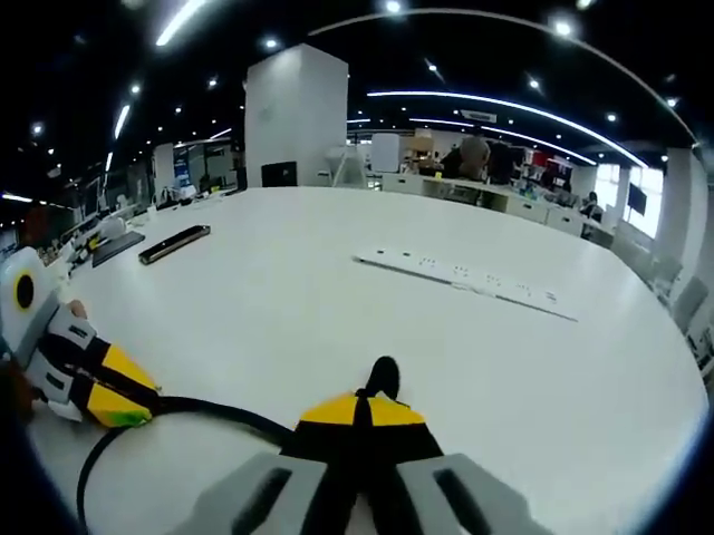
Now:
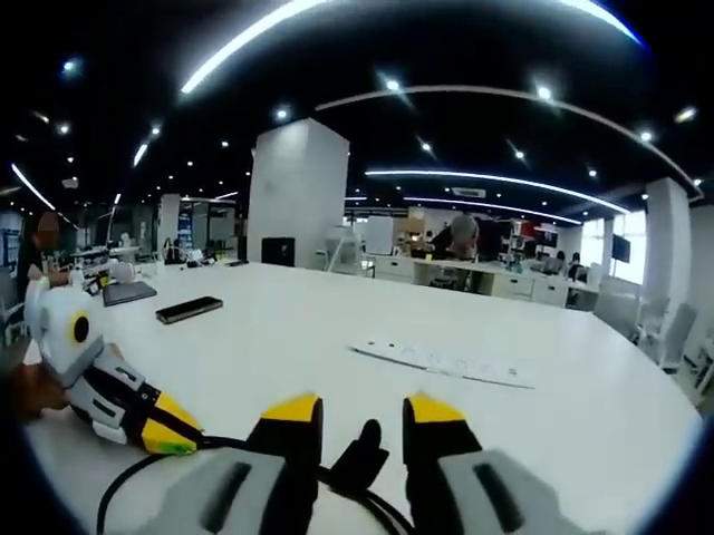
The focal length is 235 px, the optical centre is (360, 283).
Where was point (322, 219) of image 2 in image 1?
[324, 141]
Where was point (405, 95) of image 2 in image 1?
[407, 16]
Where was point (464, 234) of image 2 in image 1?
[474, 155]
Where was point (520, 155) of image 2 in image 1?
[534, 85]
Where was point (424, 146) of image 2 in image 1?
[430, 68]
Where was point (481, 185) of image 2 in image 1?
[492, 110]
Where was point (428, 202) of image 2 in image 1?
[436, 123]
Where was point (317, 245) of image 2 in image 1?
[319, 166]
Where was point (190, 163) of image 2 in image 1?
[178, 110]
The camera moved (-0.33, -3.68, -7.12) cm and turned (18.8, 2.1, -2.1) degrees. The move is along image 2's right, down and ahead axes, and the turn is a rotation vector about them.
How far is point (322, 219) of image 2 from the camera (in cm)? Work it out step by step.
Match in image 1: (324, 141)
Lens distortion: too large to triangulate
Estimated depth: about 305.8 cm
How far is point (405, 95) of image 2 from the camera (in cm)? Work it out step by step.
Match in image 1: (407, 16)
Lens distortion: too large to triangulate
Estimated depth: about 219.9 cm
